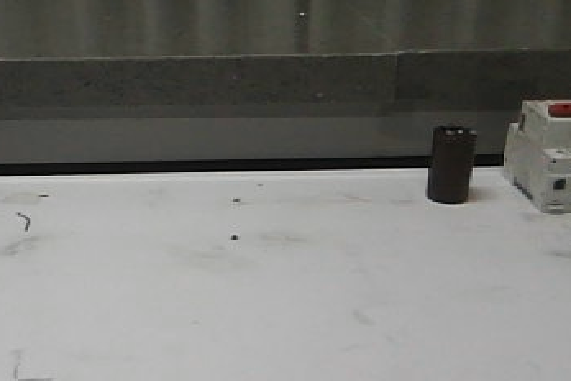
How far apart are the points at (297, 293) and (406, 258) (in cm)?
8.4
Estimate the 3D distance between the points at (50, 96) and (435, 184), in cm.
29.8
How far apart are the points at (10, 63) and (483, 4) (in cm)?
93.3
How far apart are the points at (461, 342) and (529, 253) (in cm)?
12.6
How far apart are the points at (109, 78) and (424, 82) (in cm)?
24.4
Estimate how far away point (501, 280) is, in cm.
49.4
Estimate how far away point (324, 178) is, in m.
0.647
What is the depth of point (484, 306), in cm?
46.3
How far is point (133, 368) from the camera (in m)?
0.413
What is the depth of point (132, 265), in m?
0.518
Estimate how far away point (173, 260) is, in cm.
52.3
